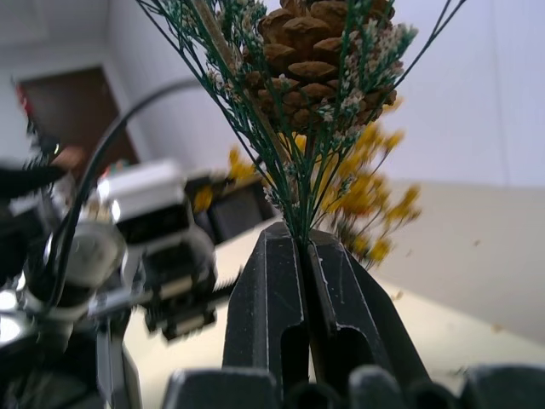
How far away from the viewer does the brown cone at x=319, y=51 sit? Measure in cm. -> Estimated at 8.6 cm.
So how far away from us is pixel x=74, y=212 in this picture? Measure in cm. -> Around 25.4 cm.
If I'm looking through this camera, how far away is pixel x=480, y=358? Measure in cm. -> Looks like 32.5 cm.
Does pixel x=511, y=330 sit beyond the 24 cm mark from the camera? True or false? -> True
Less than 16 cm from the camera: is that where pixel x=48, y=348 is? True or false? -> False
